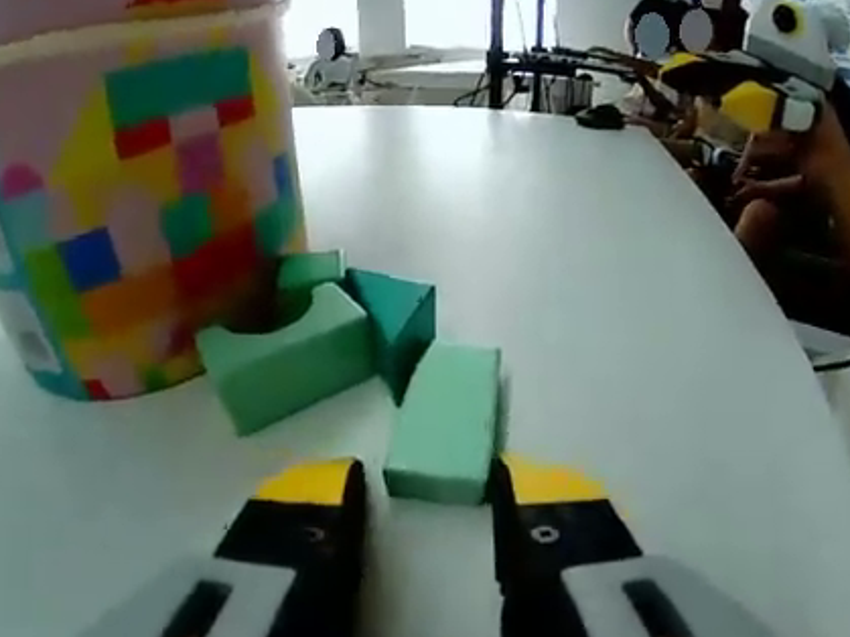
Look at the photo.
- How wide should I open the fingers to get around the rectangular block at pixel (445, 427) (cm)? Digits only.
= 3.1
